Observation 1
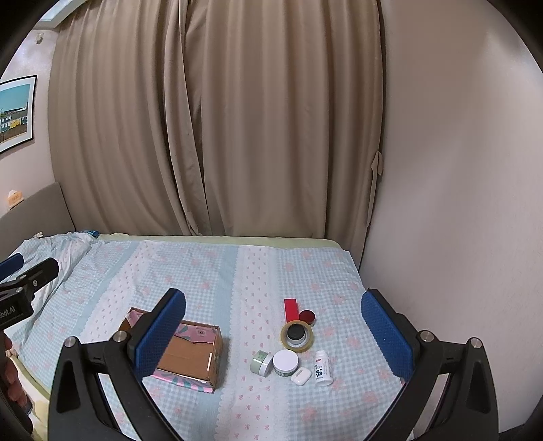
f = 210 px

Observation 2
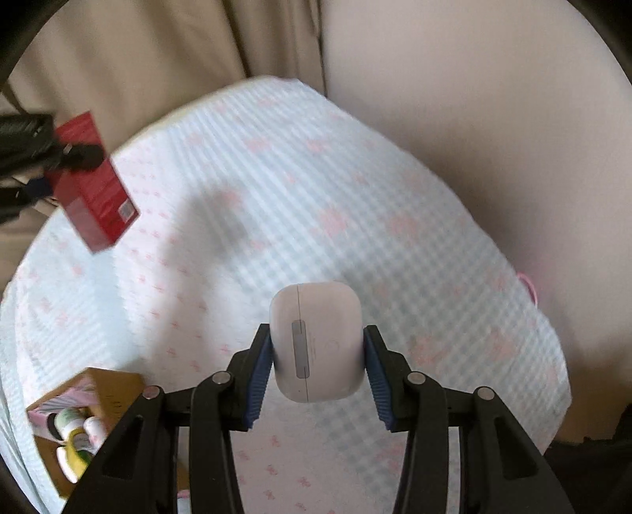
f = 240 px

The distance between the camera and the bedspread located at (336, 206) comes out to 0.318 metres.
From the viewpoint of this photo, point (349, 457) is 0.200 metres away.
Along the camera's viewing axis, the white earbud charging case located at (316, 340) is 0.100 metres out.
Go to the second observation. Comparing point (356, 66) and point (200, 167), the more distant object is point (356, 66).
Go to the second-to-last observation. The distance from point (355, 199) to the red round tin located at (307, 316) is 0.686 metres.
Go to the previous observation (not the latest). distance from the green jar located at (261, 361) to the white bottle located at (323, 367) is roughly 0.171 metres
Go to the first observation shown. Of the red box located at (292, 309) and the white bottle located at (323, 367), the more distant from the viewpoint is the red box.
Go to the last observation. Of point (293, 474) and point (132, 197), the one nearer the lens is point (293, 474).
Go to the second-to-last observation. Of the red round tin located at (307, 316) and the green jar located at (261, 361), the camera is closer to the green jar.
